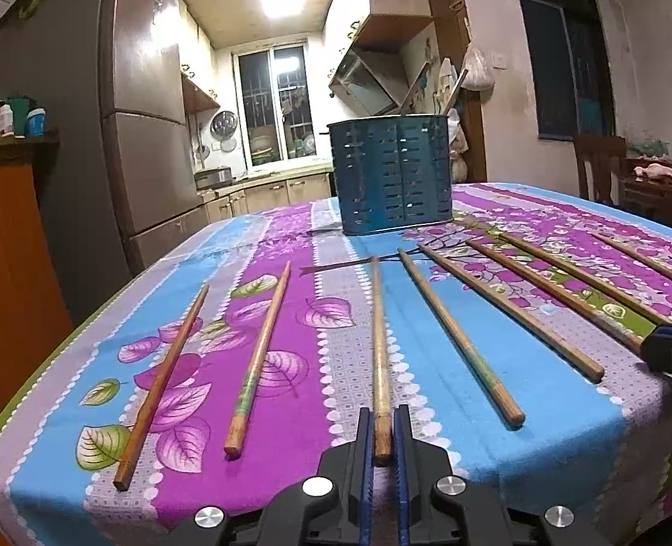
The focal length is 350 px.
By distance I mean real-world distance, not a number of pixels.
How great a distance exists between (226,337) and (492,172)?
168.3 centimetres

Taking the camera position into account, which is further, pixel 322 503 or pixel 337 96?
pixel 337 96

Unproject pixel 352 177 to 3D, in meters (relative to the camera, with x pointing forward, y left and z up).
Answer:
(0.416, -0.018, 0.115)

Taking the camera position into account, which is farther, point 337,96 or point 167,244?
point 337,96

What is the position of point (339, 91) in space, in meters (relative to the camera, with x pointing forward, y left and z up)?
(3.273, 0.020, 1.855)

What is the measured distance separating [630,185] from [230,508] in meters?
1.347

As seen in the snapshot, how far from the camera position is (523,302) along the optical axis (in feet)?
0.677

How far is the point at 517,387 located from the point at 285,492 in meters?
0.110

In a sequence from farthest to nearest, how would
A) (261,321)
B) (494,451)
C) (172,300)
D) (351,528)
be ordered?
(172,300), (261,321), (494,451), (351,528)

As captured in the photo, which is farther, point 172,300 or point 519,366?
point 172,300

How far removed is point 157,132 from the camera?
100.4 cm

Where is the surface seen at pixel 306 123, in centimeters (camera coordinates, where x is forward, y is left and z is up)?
(357.6, 34.4, 160.6)

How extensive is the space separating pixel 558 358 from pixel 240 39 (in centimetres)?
392.9

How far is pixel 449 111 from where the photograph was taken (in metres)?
1.627

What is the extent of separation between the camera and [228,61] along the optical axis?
3146 mm

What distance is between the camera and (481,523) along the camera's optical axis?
0.179ft

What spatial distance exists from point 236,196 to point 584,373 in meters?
2.822

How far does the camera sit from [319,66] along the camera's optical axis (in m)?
3.342

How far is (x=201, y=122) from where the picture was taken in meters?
3.246

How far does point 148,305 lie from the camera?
0.329 metres

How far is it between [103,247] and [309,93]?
3.220m

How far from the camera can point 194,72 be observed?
214.4 centimetres

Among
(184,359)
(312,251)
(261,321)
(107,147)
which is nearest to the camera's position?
(184,359)
